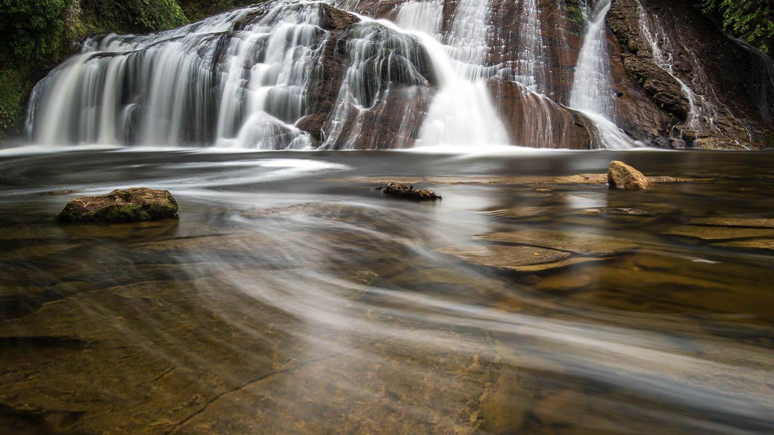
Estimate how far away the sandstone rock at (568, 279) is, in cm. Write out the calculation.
Edge pixels: (536, 288), (593, 275)
True size: about 32.6 cm
Size in the image = sqrt((593 - 536)^2 + (288 - 275)^2) = 58 px
Focal length: about 470 px
Distance = focal length * true size / size in the image = 470 * 32.6 / 58 = 264.2 cm
